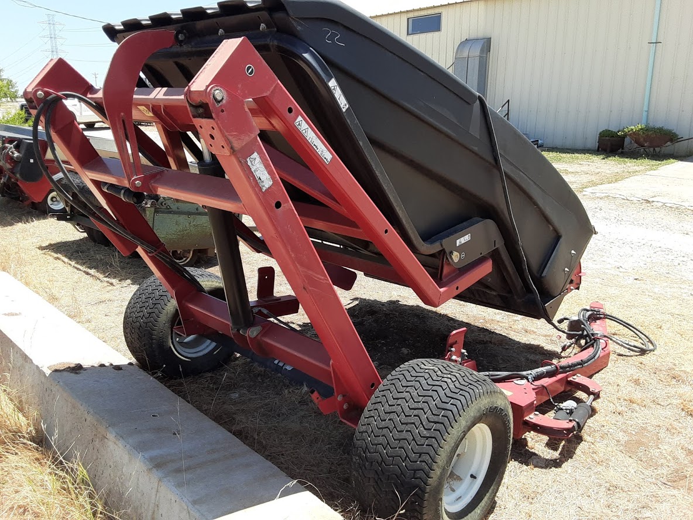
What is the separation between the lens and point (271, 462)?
118 inches

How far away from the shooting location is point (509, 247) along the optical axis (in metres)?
3.30

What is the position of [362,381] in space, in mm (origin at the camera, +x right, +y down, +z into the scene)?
(69, 517, 2529)

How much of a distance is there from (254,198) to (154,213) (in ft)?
13.1

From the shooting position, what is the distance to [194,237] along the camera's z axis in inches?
235

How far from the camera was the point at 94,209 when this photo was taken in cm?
293

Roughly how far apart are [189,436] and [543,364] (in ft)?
6.62

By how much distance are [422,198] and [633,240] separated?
206 inches

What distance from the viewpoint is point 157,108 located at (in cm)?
266

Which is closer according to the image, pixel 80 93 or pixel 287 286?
pixel 80 93

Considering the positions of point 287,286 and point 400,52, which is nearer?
point 400,52

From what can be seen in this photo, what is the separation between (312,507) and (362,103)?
1.58m

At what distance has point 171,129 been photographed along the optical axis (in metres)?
2.98

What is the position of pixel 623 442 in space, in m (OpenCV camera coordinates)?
(1.53, 1.01, 3.27)

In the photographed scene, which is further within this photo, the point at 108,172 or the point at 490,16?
the point at 490,16

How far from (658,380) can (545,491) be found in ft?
5.08

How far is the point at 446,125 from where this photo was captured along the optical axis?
2.71 metres

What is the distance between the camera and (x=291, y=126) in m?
2.09

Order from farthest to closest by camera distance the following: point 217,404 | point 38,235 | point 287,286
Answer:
point 38,235
point 287,286
point 217,404

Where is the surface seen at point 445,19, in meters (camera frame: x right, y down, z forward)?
(3.21, -7.83, 19.34)

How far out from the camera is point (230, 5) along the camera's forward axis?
85.7 inches

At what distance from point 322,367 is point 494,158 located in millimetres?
1326

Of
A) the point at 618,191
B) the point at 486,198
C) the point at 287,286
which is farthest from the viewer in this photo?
the point at 618,191
